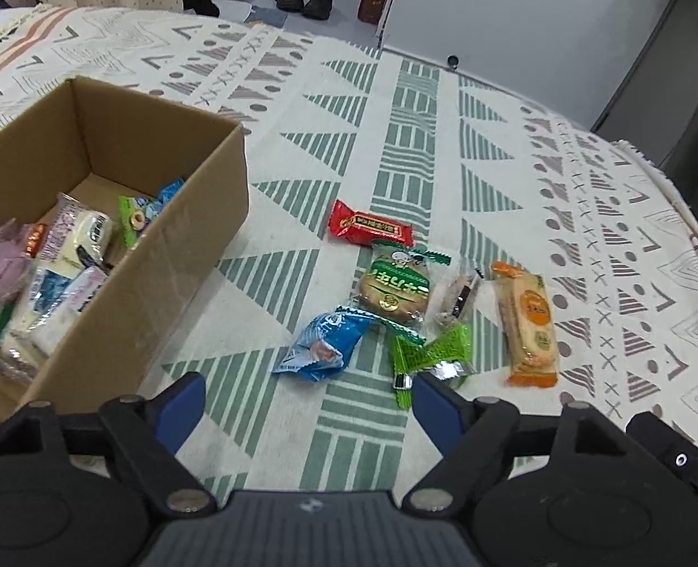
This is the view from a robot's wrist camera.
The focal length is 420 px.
dist the surface at (x=631, y=337) to the patterned bedspread seen at (x=426, y=142)? Roughly is fine. Roughly 29 centimeters
What's the range from the camera to the surface at (x=631, y=337)? Roughly is fine. Roughly 33 centimeters
How far is the surface at (x=442, y=483) from me, looking through this camera? Roughly is fine. Roughly 7 centimeters
Straight-line distance, the surface at (x=130, y=185) to the surface at (x=452, y=349)? Roughly is fine. Roughly 26 centimeters
Which object has the greater depth, the surface at (x=499, y=282) or the patterned bedspread seen at (x=426, y=142)? The patterned bedspread seen at (x=426, y=142)
